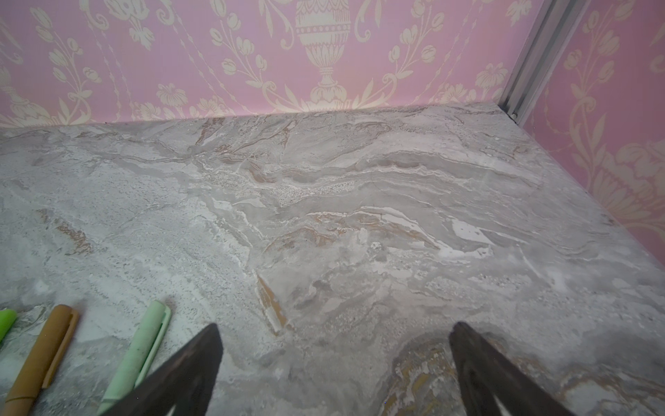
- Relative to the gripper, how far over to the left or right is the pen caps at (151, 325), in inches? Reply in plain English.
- Lining my fingers up with the pen caps at (151, 325) takes a sideways move of 5.2 in to the left.
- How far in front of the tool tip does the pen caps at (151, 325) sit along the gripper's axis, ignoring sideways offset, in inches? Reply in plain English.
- In the pointing direction, the distance still to close between the jaws and the pen caps at (151, 325) is 2.0 in.
